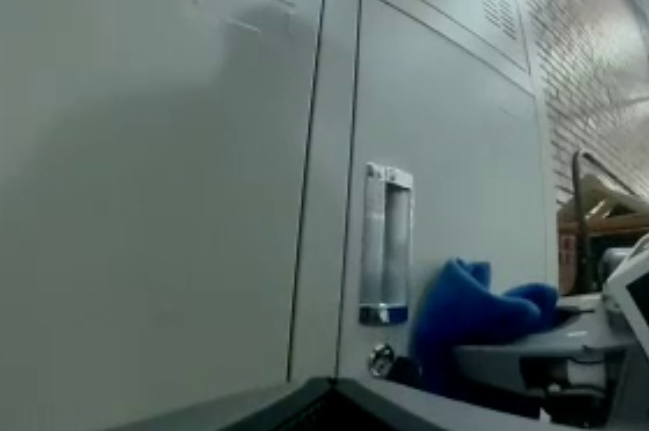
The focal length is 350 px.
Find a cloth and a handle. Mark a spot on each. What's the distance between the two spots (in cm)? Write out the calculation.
Cloth: at (476, 302), depth: about 20.6 cm
Handle: at (383, 244), depth: about 23.1 cm
Offset in the image plane: about 6.5 cm
Depth offset = 23.1 - 20.6 = 2.5 cm
Distance = sqrt(offset in the image plane^2 + depth offset^2) = sqrt(6.5^2 + 2.5^2) = 7.0 cm
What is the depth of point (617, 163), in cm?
219.7
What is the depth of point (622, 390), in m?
0.13
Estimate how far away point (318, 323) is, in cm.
19.9
